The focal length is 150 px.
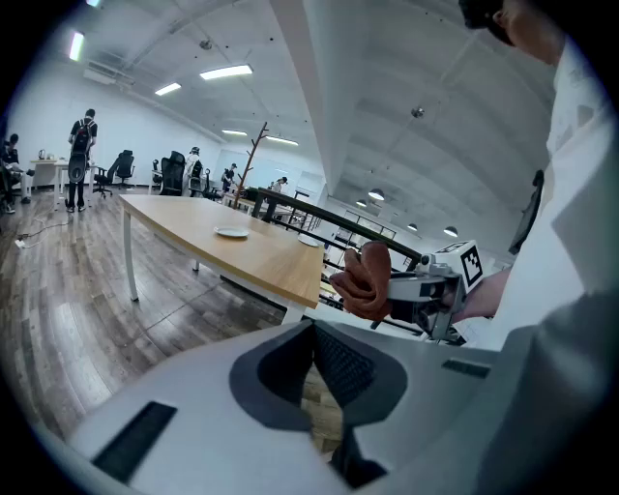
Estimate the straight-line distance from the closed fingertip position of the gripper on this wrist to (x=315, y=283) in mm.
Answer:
407

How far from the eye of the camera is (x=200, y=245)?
0.42m

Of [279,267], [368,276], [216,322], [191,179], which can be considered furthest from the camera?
[191,179]

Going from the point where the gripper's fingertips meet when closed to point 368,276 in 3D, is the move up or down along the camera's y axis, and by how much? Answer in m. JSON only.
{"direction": "up", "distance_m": 0.022}

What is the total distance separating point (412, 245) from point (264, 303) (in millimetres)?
7085

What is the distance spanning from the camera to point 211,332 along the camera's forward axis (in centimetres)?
82.1

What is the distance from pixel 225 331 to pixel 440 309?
1.20 m

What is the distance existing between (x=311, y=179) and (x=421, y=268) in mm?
5406

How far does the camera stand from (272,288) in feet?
1.33

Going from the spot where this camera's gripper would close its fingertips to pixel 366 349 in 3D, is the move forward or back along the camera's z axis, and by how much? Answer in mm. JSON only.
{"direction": "back", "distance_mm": 46}

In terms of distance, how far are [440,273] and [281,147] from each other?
606.7cm

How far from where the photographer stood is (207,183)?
3.64m

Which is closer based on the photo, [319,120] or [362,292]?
[362,292]

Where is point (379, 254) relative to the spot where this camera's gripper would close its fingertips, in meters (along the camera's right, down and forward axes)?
(0.069, -0.046, 0.043)

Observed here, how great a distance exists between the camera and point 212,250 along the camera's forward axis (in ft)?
1.40

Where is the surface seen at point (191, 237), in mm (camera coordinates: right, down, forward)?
(-424, -39, 441)

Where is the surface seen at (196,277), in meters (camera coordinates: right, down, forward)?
(-1.137, 0.301, 1.238)

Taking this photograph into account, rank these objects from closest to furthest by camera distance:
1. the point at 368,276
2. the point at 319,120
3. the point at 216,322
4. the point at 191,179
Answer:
1. the point at 368,276
2. the point at 216,322
3. the point at 319,120
4. the point at 191,179

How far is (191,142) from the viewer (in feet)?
12.69

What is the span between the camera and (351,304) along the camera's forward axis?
160mm

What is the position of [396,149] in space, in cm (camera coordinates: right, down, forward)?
(225.6, -260.0, 308.4)

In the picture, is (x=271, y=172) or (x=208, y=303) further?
(x=271, y=172)

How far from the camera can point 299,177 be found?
16.650ft

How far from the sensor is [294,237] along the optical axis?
3.430 feet

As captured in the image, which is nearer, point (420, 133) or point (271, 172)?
point (420, 133)

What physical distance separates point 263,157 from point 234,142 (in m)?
1.58

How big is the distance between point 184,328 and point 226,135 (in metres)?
7.37
